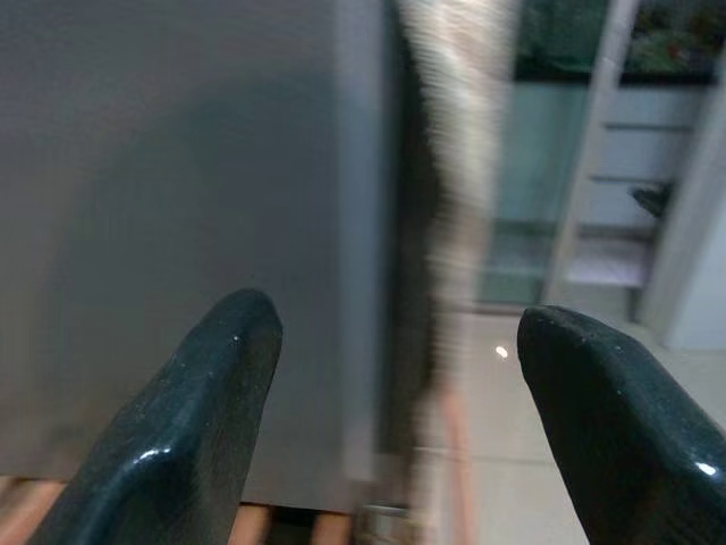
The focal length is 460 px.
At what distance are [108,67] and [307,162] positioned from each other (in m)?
0.084

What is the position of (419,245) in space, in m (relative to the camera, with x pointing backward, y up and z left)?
(-0.188, 0.013, -0.022)

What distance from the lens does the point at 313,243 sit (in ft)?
0.651

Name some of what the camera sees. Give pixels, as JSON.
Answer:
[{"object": "fridge", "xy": [170, 227]}]

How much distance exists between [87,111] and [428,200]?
14.2 centimetres

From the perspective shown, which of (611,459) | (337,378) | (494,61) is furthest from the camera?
(337,378)

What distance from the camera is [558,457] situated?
0.084m

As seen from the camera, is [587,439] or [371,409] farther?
[371,409]

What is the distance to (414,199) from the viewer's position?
0.179m

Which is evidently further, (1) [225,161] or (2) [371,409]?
(2) [371,409]

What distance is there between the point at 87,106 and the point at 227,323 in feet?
0.519

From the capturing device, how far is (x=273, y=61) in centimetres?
16.5

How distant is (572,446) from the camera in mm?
79

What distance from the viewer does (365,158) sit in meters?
0.176

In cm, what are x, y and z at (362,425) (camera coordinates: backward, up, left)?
(-24.9, -7.9, 0.2)

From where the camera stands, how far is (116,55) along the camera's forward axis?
0.173 meters

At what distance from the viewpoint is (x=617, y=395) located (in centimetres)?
6.6
